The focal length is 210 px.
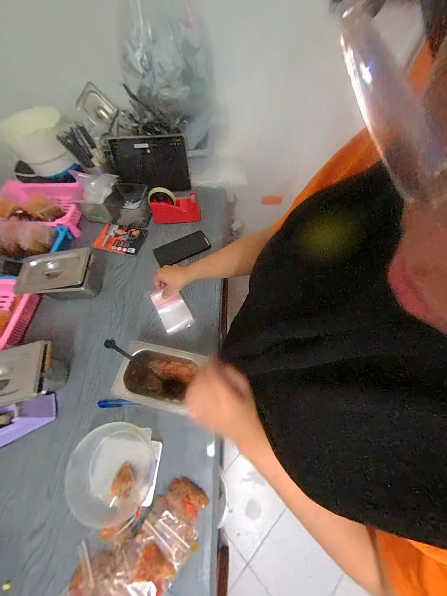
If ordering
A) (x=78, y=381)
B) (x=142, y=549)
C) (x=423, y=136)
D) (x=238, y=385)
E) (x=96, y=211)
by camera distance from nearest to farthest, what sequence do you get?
(x=423, y=136)
(x=238, y=385)
(x=142, y=549)
(x=78, y=381)
(x=96, y=211)

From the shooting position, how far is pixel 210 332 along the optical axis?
557mm

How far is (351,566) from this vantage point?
23.3cm

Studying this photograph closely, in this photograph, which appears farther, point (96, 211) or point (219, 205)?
point (219, 205)

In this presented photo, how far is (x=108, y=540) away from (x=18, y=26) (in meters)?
1.277

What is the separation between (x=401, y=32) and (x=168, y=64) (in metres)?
0.747

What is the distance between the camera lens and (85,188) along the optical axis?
66.0cm

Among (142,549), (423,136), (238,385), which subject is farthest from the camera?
(142,549)

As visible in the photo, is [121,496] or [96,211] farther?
[96,211]

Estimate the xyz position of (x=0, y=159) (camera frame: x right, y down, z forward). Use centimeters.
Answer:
(-96.5, -59.8, 92.0)

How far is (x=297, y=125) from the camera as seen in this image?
87.1cm

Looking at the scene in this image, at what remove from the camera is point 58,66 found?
26.83 inches

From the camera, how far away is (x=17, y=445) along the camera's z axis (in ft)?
1.481

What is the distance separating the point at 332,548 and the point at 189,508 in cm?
25.9

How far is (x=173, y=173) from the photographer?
2.470 ft

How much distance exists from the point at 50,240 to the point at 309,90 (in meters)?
1.000

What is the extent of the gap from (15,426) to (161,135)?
84.2 cm

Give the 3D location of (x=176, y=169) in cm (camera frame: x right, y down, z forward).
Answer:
(-16.3, -44.8, 73.8)

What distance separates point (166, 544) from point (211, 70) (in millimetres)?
1120

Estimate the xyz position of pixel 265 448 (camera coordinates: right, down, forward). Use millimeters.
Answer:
(51, 184, 260)

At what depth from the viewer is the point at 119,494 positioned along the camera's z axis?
381 mm

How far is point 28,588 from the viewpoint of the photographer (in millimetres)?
373

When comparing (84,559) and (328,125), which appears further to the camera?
(328,125)
